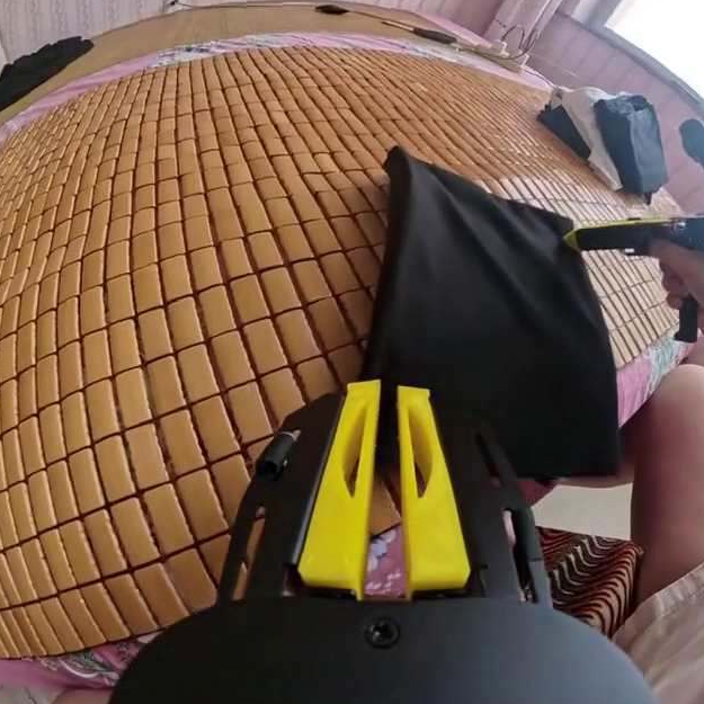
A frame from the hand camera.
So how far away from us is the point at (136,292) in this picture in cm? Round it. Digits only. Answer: 23
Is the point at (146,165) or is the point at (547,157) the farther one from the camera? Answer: point at (547,157)
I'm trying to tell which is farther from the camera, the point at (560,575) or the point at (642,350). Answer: point at (642,350)
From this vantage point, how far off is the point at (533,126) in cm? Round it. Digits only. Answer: 56
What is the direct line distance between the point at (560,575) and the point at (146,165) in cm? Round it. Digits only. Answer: 65
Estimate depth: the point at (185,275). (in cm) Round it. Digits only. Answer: 25
